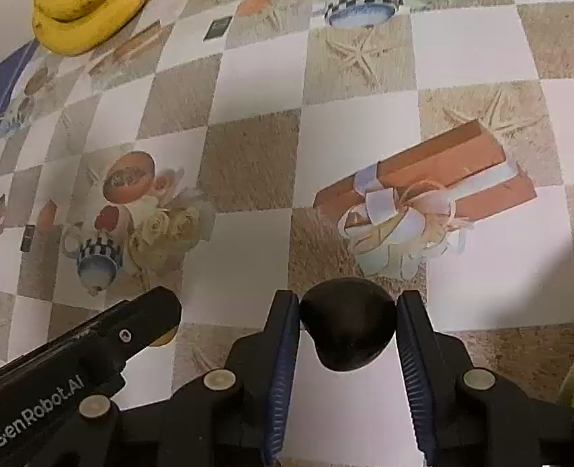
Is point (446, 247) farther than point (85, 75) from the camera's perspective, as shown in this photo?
No

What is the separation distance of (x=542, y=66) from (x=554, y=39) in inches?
0.94

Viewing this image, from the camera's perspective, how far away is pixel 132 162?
279 millimetres

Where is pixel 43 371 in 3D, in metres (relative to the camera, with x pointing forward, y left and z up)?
(0.092, 0.066, -0.038)

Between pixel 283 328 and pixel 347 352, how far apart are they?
0.02m

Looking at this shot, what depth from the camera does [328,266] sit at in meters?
0.19

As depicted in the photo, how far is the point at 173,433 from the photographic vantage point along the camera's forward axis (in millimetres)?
69

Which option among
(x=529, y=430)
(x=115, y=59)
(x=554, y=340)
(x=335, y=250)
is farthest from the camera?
(x=115, y=59)

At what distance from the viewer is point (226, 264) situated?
218 mm

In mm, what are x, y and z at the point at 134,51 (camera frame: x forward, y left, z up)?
(333, 144, 161)

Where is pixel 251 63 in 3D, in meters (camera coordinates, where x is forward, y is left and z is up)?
(0.258, 0.026, 0.112)

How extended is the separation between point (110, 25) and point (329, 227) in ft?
1.08

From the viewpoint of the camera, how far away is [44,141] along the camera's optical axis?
35.7 centimetres

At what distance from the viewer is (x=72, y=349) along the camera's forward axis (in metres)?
0.10

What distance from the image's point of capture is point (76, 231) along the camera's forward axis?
0.28 metres

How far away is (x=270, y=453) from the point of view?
7.3 centimetres

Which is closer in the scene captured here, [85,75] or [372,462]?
[372,462]

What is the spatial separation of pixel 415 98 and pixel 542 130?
68mm

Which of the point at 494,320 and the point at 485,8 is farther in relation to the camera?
the point at 485,8

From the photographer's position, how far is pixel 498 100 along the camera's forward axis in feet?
0.59

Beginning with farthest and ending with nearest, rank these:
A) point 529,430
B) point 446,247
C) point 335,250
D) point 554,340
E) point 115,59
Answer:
1. point 115,59
2. point 335,250
3. point 446,247
4. point 554,340
5. point 529,430

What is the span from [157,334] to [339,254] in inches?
3.55

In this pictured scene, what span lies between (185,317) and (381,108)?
0.507ft
